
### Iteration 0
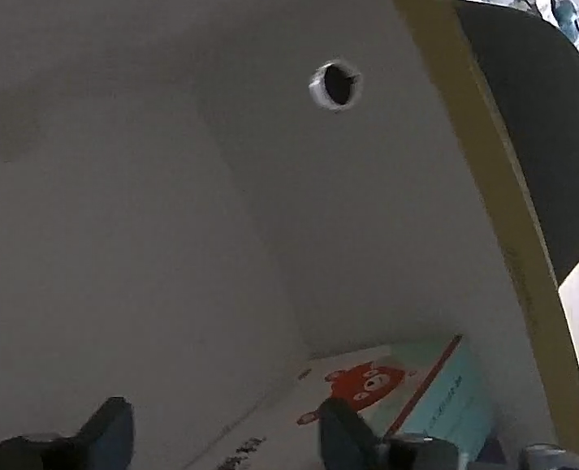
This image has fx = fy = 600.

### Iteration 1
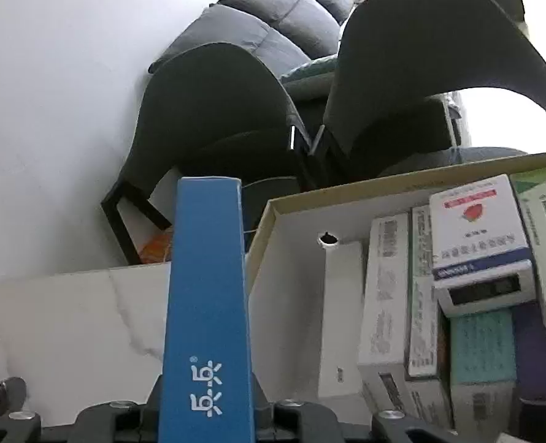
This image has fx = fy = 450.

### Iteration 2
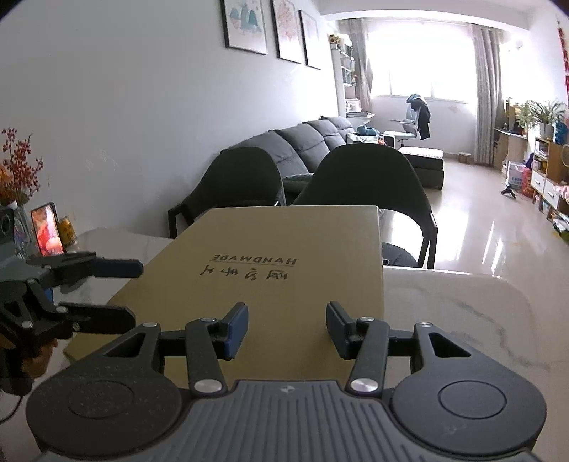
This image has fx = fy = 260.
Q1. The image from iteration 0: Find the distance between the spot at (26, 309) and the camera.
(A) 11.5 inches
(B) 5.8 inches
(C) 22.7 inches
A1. B

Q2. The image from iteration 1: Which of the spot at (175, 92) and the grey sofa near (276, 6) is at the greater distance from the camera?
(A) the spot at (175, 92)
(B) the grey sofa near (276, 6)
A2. B

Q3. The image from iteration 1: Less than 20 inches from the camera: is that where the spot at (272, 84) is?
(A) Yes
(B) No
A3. B

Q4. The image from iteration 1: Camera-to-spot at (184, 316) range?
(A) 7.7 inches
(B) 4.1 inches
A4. B

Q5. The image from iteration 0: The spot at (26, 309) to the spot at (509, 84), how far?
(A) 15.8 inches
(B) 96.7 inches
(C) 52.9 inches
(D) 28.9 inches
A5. D

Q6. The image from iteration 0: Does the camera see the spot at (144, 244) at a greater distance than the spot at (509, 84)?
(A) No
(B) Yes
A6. A

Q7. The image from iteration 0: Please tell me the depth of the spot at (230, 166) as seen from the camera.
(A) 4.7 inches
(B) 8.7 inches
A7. B

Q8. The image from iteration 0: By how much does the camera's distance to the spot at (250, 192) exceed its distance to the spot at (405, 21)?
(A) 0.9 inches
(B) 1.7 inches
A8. B

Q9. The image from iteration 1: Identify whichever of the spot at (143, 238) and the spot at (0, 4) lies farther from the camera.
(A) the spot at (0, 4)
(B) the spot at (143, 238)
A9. B

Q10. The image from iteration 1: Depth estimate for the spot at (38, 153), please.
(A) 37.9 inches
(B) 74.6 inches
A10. A

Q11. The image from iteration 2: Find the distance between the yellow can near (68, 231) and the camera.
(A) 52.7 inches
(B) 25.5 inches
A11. B

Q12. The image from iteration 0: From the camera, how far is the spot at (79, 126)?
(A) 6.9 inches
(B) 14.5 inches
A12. A

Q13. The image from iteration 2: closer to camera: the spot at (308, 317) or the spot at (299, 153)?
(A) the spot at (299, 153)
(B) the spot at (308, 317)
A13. B

